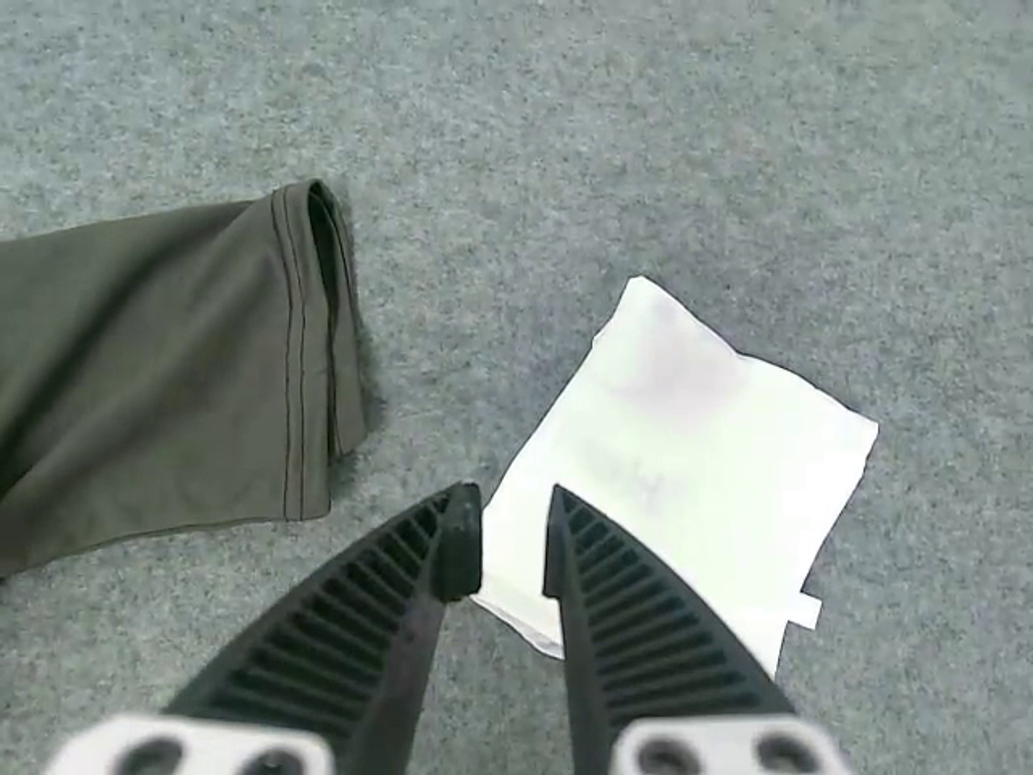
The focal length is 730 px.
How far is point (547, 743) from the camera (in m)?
0.32
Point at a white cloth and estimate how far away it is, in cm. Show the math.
Location: (704, 448)
Edge pixels: (537, 429), (818, 607)
Size in pixels = sqrt((818 - 537)**2 + (607 - 429)**2) = 333 px
Actual size ~ 15.1 cm
Distance = focal length * actual size / size in pixels = 730 * 15.1 / 333 = 33.1 cm
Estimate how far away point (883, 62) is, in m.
0.44
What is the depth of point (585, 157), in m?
0.39
